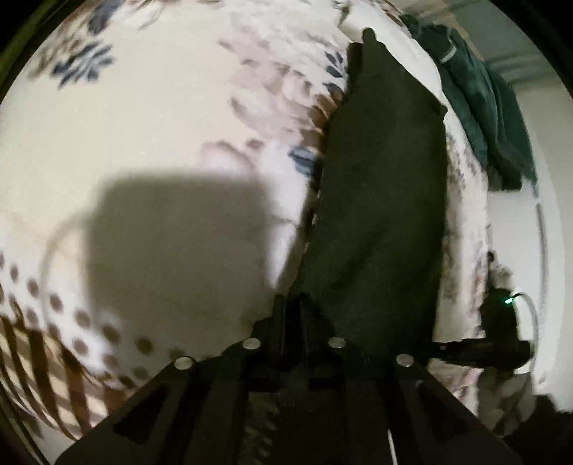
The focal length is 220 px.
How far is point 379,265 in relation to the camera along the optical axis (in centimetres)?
17.7

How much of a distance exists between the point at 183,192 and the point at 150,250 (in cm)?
3.7

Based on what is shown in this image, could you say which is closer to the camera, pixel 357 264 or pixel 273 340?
pixel 273 340

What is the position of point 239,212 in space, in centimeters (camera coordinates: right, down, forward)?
(-2.9, -1.9, 12.9)

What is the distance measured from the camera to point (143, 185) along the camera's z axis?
98 millimetres

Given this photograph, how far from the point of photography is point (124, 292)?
9.0 cm

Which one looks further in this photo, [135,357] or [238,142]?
[238,142]

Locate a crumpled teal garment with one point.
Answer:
(480, 104)

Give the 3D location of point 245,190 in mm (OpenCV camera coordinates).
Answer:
(-26, -33, 131)

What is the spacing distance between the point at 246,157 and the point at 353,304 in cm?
13.2

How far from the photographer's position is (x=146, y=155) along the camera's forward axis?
9.8cm

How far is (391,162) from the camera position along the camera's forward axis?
19.8cm

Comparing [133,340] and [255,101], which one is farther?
[255,101]

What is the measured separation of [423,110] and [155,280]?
1.381 feet

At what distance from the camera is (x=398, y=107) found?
0.227 meters

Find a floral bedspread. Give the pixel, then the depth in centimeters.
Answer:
(161, 107), 10.0 centimeters

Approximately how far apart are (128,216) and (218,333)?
0.083 metres

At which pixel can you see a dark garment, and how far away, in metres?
[380, 200], 0.182 metres

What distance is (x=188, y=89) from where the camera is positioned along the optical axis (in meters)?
0.109

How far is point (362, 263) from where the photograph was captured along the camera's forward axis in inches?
6.53
